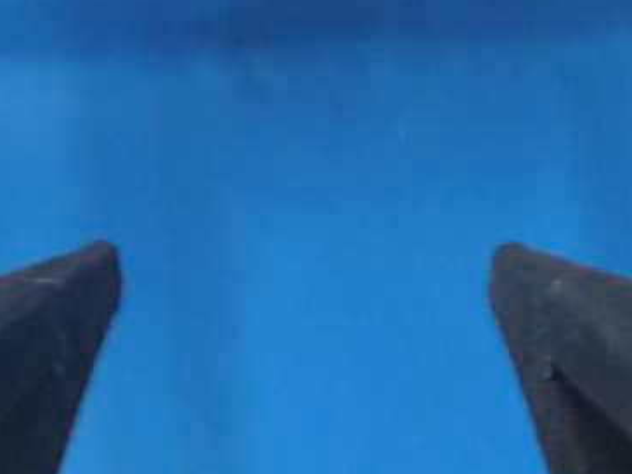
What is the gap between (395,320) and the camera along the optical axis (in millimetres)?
275

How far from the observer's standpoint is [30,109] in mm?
269

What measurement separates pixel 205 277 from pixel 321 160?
40 millimetres

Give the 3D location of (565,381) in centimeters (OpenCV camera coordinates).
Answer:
(2.9, 1.7, 13.1)

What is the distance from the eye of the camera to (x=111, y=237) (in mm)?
272

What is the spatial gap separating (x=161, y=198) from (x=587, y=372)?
0.552 ft

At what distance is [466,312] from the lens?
27.5cm

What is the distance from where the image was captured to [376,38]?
0.268 m

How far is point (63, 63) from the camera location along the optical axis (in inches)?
10.54

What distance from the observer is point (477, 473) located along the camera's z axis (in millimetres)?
280

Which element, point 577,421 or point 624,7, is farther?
point 624,7

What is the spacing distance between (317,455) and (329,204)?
0.205 ft

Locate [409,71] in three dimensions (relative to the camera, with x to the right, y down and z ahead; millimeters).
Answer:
(22, -39, 269)

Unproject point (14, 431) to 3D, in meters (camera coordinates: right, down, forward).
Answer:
(-0.035, 0.022, 0.129)

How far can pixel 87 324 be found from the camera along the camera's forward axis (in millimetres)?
142

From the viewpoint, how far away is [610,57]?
0.883 feet

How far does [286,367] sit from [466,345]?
0.044 m

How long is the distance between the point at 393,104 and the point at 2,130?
0.309 feet

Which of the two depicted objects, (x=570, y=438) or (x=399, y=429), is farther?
(x=399, y=429)

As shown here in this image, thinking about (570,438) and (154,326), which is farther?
(154,326)

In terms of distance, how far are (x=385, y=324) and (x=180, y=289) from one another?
0.166ft
